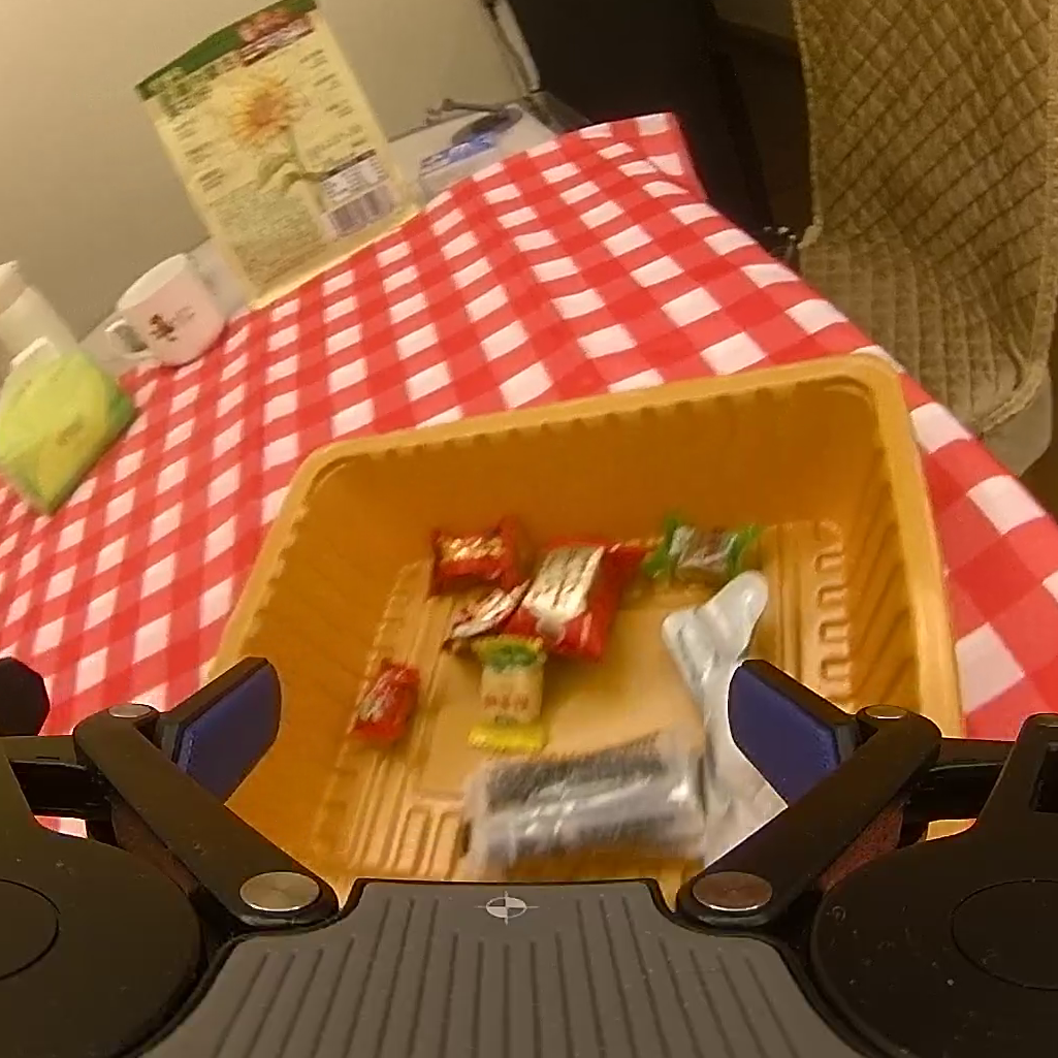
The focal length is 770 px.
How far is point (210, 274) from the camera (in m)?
0.843
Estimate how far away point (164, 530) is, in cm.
51.4
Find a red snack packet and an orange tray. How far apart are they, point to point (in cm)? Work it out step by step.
Red snack packet: pixel (383, 713), depth ≈ 31.1 cm
Orange tray: pixel (807, 452), depth ≈ 29.3 cm
Gap in the image plane ≈ 20.4 cm
Depth gap = 31.1 - 29.3 = 1.8 cm
Distance = sqrt(gap in the image plane^2 + depth gap^2) = sqrt(20.4^2 + 1.8^2) = 20.5 cm
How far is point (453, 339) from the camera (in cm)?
52.7
